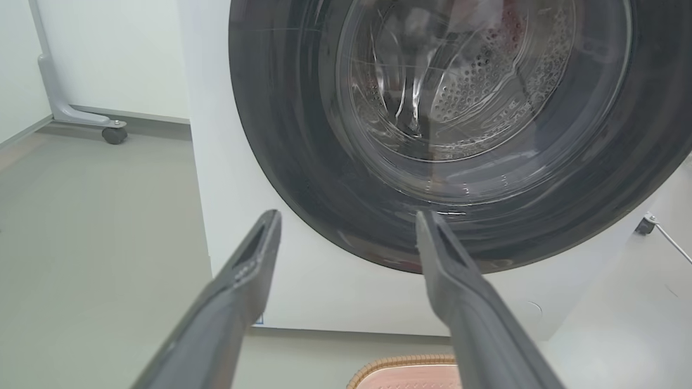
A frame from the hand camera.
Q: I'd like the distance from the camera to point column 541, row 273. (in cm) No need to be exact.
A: Depth: 55cm.
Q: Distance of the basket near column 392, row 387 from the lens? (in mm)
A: Roughly 457mm.
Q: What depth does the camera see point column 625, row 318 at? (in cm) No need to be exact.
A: Maybe 80cm.
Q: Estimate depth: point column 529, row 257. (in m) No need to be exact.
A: The depth is 0.45m.
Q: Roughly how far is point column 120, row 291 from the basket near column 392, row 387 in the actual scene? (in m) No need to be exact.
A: It's about 0.46m.
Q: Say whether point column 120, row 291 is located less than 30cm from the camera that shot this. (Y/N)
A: N
